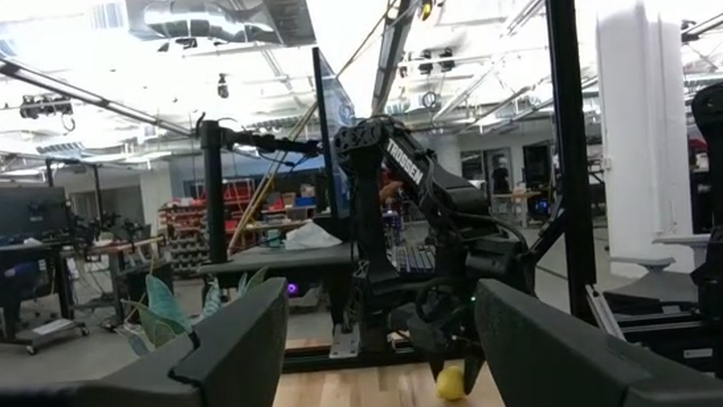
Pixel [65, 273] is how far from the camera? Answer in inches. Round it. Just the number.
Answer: 132
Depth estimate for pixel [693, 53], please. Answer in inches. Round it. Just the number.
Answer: 178
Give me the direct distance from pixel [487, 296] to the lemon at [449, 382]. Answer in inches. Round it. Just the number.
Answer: 20
